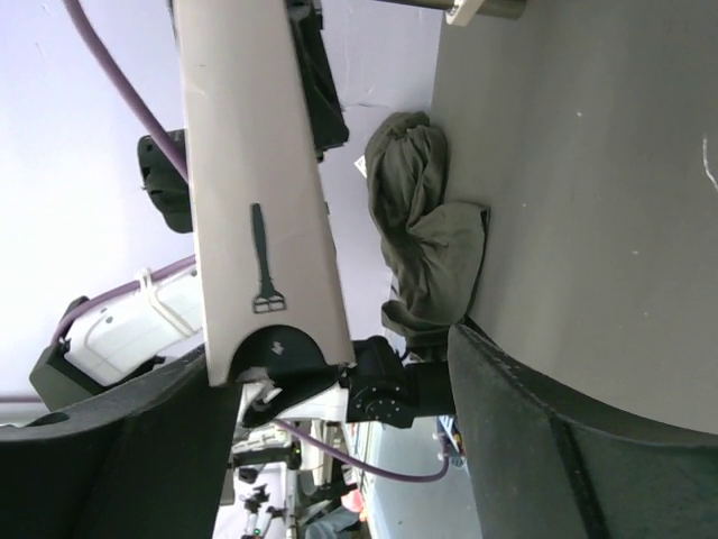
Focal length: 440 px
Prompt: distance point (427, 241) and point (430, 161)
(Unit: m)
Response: Point (427, 241) and point (430, 161) sit about 0.103 meters from each other.

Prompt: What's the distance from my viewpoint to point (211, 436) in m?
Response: Point (211, 436) sits 0.111 meters from the camera.

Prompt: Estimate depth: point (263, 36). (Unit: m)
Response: The camera is separated from point (263, 36) by 0.122 meters.

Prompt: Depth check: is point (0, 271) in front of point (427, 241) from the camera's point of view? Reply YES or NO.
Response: NO.

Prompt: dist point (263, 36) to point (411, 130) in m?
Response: The 3D distance between point (263, 36) and point (411, 130) comes to 0.487 meters.

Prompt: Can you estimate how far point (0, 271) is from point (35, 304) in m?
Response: As the crow flies, point (35, 304) to point (0, 271) is 0.068 meters.

